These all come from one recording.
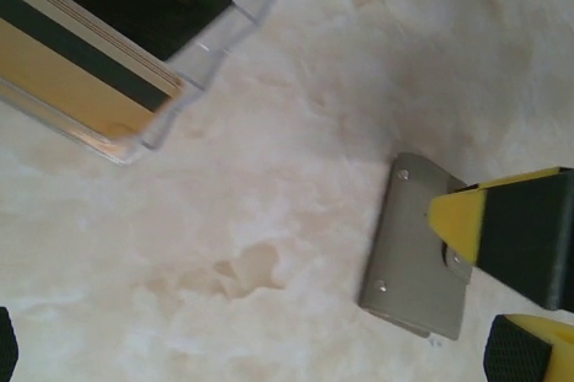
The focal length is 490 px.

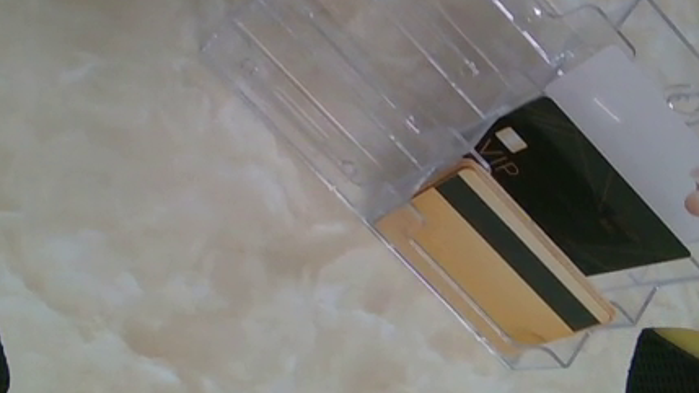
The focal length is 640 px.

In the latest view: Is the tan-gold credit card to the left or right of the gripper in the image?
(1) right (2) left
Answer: 1
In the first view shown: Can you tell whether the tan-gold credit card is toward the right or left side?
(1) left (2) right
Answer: 1
